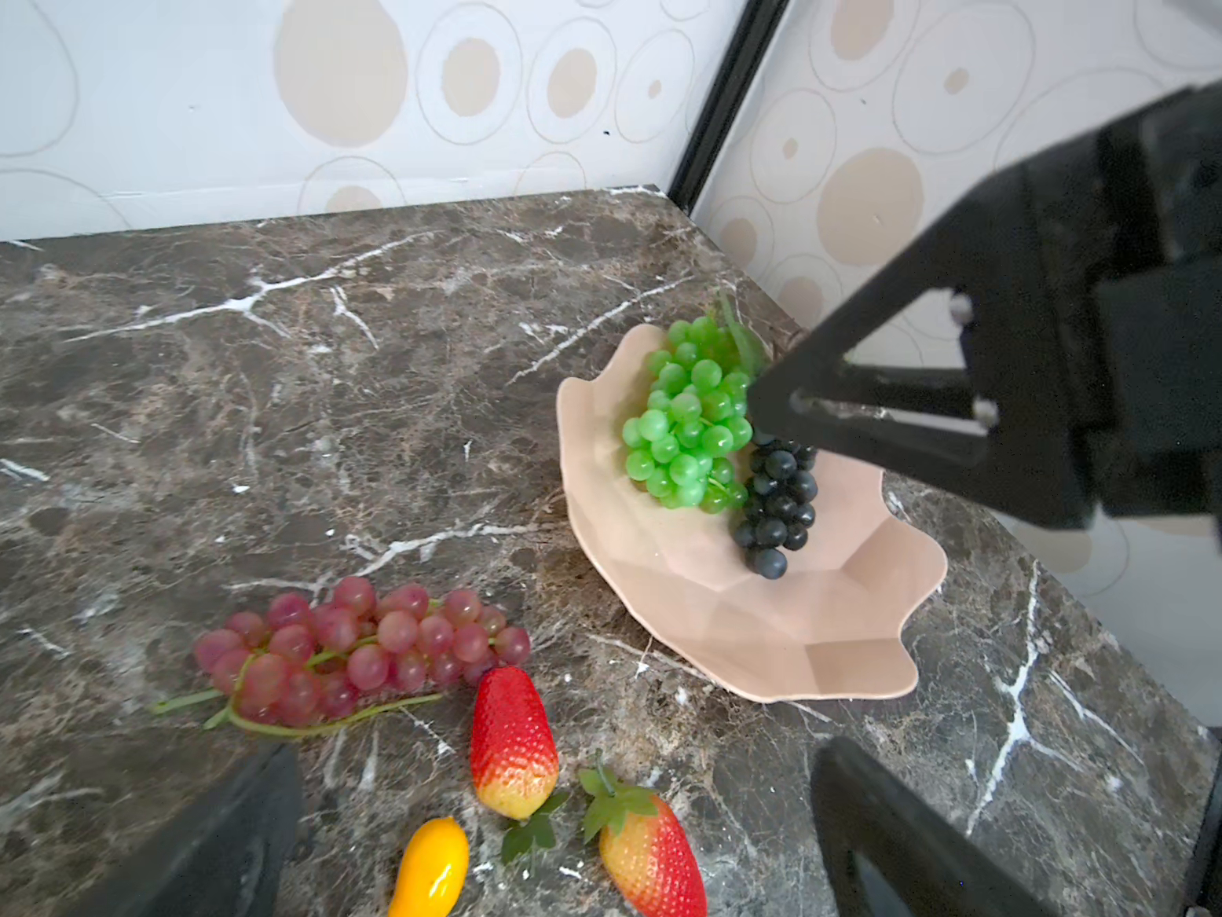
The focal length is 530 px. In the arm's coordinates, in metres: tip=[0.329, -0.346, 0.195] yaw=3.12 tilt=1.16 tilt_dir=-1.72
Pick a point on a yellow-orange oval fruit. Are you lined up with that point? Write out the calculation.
Yellow-orange oval fruit: pixel (436, 859)
Going straight down, the gripper lands at: (442, 861)
Offset right in the image ~ -0.003 m
Offset up in the image ~ 0.001 m
Image right, in the arm's axes = (cos(yaw), sin(yaw)) = (cos(3.12), sin(3.12)) = (-1.000, 0.022)
Image up, in the arm's axes = (-sin(yaw), cos(yaw)) = (-0.022, -1.000)
Move = offset right * image right + offset up * image up = -0.003 * (-1.000, 0.022) + 0.001 * (-0.022, -1.000) = (0.003, -0.001) m
New position = tip + move = (0.329, -0.346) + (0.003, -0.001) = (0.332, -0.347) m
Distance to move = sqrt(0.003**2 + (-0.001)**2) = 0.003 m
Lined up (within 0.02 m)? 0.003 < 0.02, so yes
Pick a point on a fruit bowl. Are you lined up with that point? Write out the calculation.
Fruit bowl: pixel (797, 636)
Going straight down, the gripper lands at: (442, 861)
Offset right in the image ~ 0.200 m
Offset up in the image ~ 0.106 m
Image right, in the arm's axes = (cos(yaw), sin(yaw)) = (cos(3.12), sin(3.12)) = (-1.000, 0.022)
Image up, in the arm's axes = (-sin(yaw), cos(yaw)) = (-0.022, -1.000)
Move = offset right * image right + offset up * image up = 0.200 * (-1.000, 0.022) + 0.106 * (-0.022, -1.000) = (-0.202, -0.102) m
New position = tip + move = (0.329, -0.346) + (-0.202, -0.102) = (0.127, -0.448) m
Distance to move = sqrt((-0.202)**2 + (-0.102)**2) = 0.226 m
Lined up (within 0.02 m)? 0.226 >= 0.02, so no
